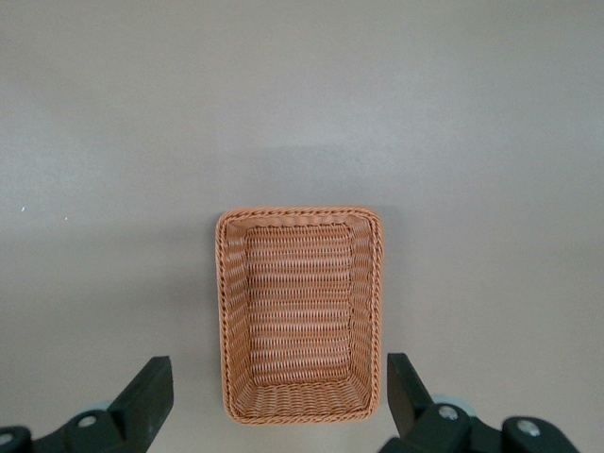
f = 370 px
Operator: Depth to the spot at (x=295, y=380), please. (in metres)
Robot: 0.615
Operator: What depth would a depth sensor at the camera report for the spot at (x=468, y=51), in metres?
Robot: 0.554
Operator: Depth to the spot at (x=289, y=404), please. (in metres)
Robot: 0.582
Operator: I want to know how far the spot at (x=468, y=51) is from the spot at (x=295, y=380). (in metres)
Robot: 0.595
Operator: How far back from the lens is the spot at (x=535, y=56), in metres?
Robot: 0.557
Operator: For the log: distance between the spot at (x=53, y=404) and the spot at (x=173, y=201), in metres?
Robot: 0.403
